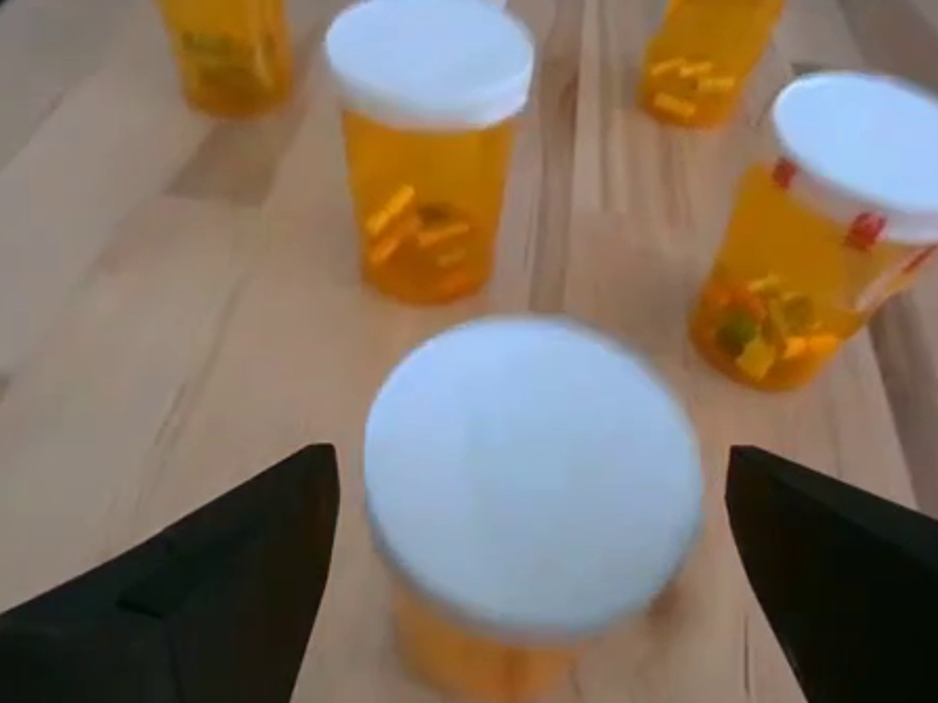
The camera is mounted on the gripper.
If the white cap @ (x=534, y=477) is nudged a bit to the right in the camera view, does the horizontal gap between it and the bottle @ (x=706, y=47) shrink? yes
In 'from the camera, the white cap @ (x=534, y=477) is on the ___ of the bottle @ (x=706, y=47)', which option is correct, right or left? left
